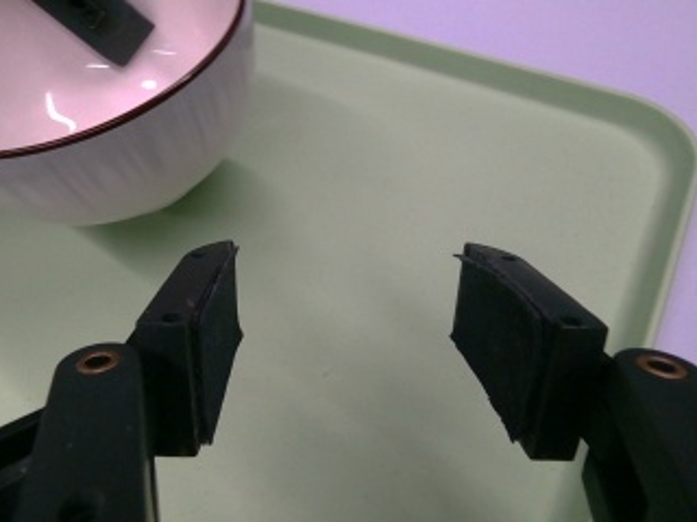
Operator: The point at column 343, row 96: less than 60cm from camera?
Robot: yes
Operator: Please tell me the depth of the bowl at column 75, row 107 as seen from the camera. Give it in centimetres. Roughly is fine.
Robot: 19cm
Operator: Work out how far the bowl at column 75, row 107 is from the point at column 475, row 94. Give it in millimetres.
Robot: 182mm
